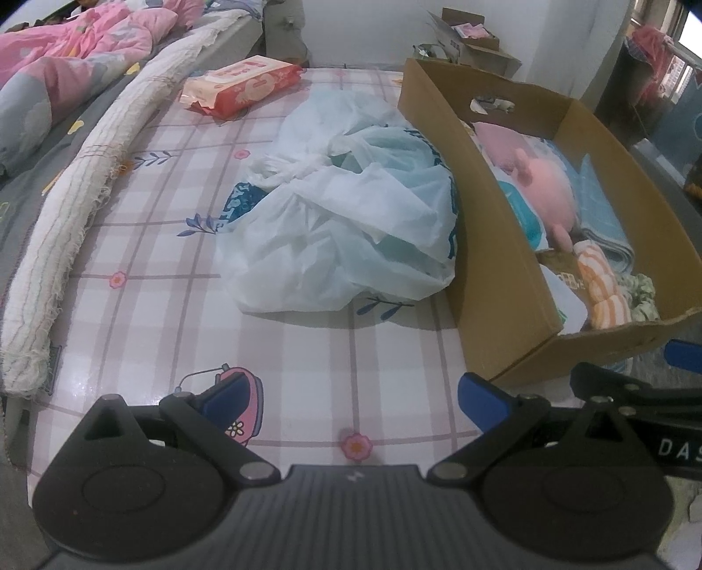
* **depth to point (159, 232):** 30.6 cm.
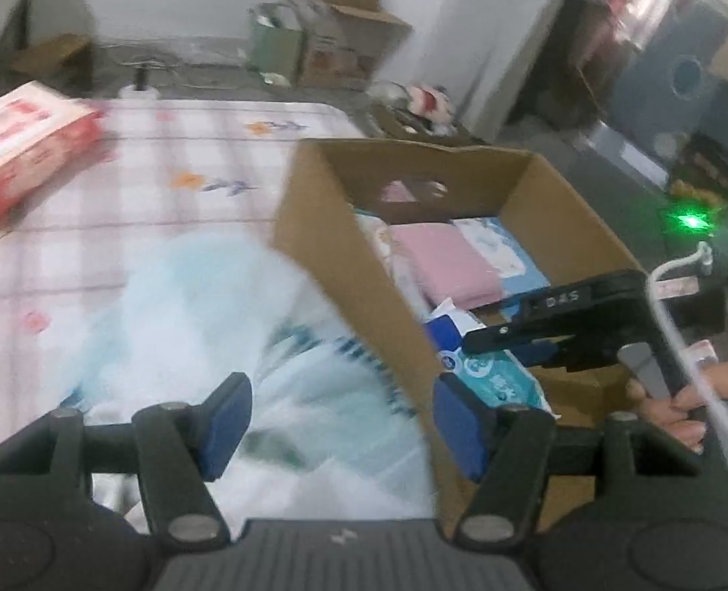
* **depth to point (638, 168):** 116.1 cm.
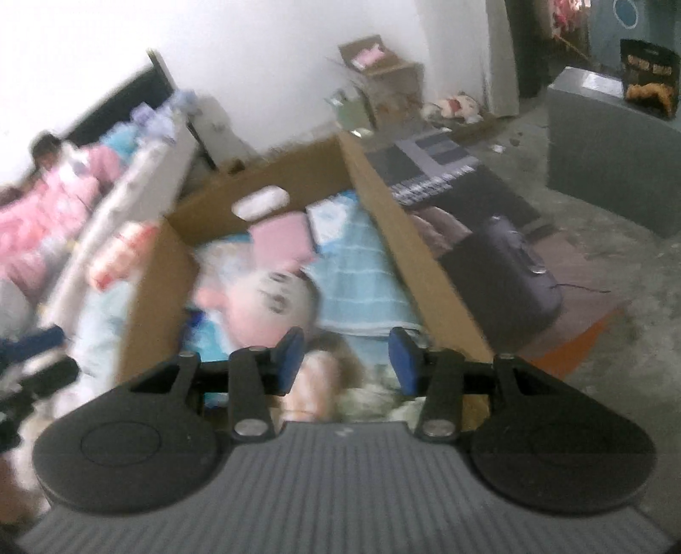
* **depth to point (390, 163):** 59.5 cm.
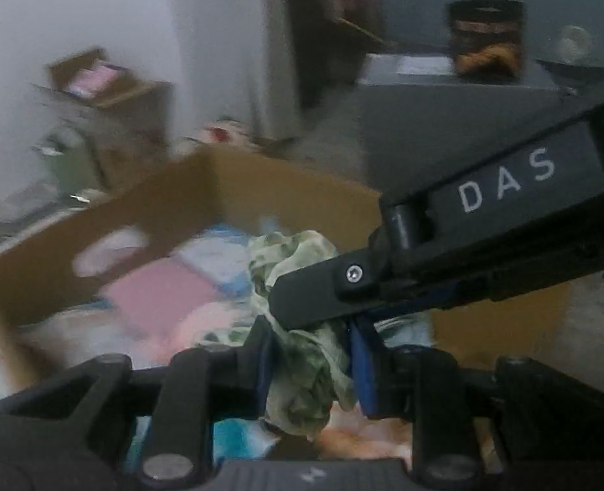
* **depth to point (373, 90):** 116.6 cm.
